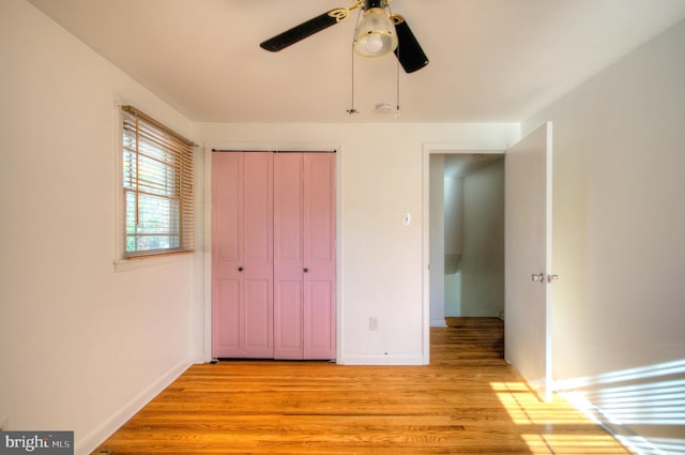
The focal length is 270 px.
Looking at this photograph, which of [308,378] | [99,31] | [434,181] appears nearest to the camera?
[99,31]

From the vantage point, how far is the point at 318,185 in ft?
8.66

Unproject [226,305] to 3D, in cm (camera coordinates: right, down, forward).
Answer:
(-115, 78, 266)

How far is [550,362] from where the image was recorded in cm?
195

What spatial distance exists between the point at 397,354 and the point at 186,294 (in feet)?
6.94

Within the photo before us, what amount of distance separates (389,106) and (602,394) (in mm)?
2514

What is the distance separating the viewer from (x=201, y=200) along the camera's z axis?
8.73 feet

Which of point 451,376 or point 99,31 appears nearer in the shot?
point 99,31

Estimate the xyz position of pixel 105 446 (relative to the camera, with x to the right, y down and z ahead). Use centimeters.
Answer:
(-142, 131, 160)

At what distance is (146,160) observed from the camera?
6.68ft

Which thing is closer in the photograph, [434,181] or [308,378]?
[308,378]

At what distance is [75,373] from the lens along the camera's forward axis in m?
1.48

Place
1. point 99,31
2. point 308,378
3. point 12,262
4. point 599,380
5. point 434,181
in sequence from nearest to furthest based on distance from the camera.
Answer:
point 12,262
point 99,31
point 599,380
point 308,378
point 434,181

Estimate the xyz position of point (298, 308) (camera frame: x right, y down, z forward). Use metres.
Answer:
(-0.44, 0.80, 2.64)

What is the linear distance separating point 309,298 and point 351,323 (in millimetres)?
481

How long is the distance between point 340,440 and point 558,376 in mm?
1792

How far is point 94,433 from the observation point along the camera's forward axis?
1.58 meters

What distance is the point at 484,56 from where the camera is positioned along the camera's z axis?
63.9 inches

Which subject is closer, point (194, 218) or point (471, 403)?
point (471, 403)

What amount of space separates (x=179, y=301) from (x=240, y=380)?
0.89 meters

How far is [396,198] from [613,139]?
153 centimetres

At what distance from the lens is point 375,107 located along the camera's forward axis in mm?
2297

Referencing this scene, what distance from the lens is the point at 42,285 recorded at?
1312 mm
